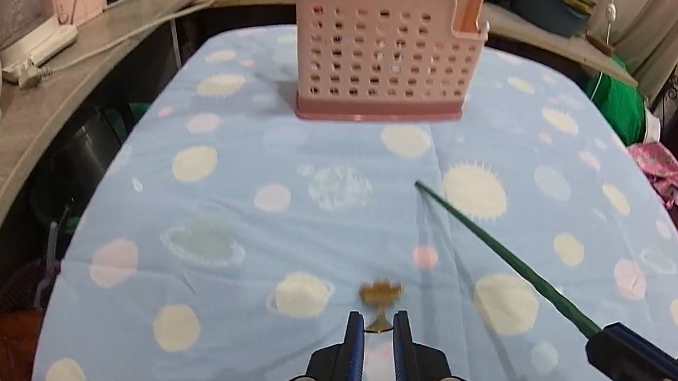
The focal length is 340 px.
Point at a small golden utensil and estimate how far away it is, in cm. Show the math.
Position in the image: (380, 297)
Edges: (380, 280), (380, 333)
Size in the image = 333 - 280 = 53 px
True size ≈ 3.7 cm
Depth = focal length · true size / size in the image = 340 · 3.7 / 53 = 23.7 cm
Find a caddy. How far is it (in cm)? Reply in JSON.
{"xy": [383, 58], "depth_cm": 28.6}
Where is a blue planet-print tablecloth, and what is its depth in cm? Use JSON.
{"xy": [245, 217], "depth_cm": 24.9}
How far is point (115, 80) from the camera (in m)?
0.437
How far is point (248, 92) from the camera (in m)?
0.351
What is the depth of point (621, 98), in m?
0.786
